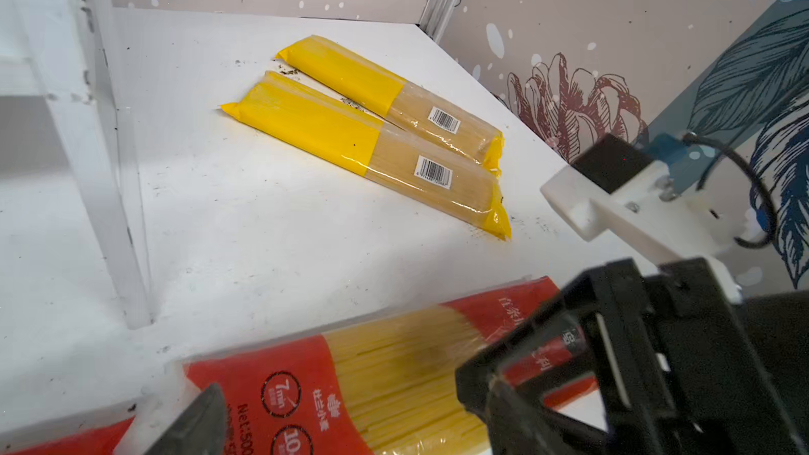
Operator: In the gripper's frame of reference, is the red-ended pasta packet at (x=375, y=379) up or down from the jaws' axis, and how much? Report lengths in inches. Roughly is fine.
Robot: Down 4 inches.
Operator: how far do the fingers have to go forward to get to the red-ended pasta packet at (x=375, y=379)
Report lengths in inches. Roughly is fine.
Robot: Approx. 3 inches.
